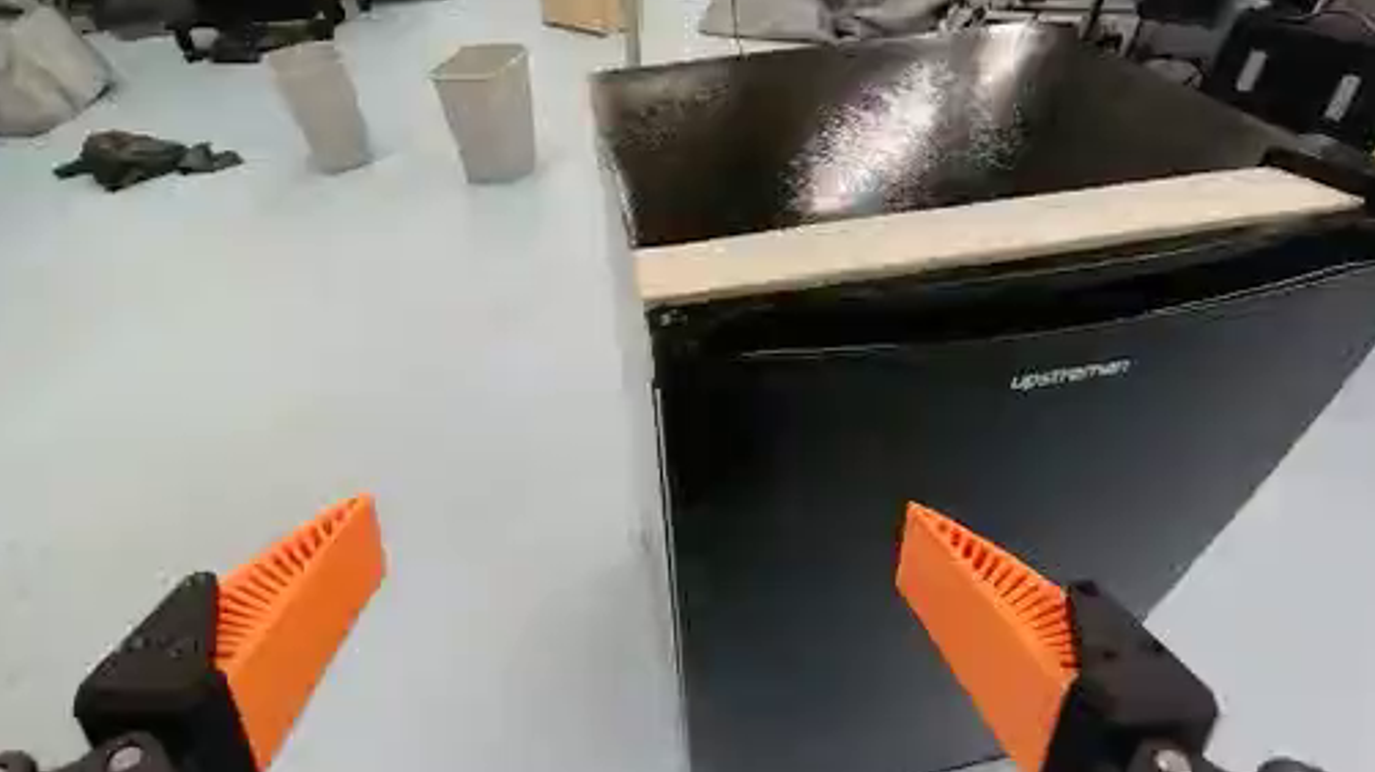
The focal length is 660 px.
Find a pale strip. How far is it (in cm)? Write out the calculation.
Position in the image: (1003, 234)
Opposite edges: (637, 279), (1335, 189)
Span in pixels = √((1335 - 637)² + (279 - 189)²) = 704 px
Physical span ≈ 42.3 cm
Distance = focal length · physical span / span in pixels = 660 · 42.3 / 704 = 39.7 cm
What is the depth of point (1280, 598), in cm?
100.1
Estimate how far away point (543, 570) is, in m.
1.126
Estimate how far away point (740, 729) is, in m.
0.660
